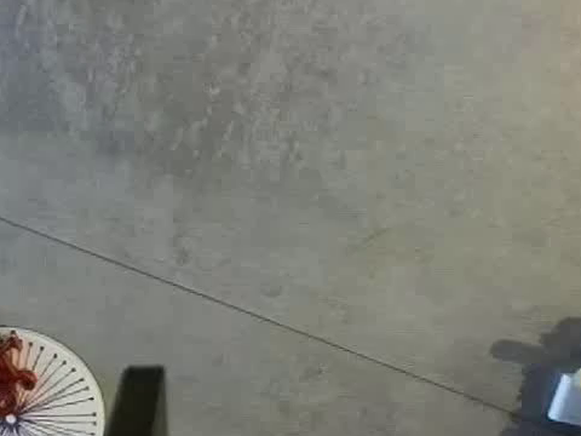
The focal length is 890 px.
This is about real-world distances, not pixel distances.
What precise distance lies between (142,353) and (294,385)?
8.7cm

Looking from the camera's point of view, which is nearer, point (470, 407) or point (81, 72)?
point (81, 72)

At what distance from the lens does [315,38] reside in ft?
1.484

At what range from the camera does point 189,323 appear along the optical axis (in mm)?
482

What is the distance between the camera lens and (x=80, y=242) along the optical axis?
0.469 metres

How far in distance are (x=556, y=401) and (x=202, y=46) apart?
27.1cm

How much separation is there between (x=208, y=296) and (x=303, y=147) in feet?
0.310

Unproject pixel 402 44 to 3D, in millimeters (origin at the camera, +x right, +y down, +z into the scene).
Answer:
(55, -85, 456)

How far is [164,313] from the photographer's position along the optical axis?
0.479 metres

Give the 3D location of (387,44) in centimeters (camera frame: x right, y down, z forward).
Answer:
(4.8, -8.5, 45.5)

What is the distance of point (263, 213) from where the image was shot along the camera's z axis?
1.544ft

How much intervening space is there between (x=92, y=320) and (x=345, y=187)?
155 millimetres

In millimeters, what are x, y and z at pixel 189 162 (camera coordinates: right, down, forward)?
(-53, -28, 462)

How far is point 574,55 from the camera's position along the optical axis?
0.460m

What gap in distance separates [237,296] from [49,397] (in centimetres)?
12.0

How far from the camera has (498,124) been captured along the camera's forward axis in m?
0.466

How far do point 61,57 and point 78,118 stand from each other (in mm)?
31

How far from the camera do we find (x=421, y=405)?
1.637ft

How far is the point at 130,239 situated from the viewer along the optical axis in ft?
1.542
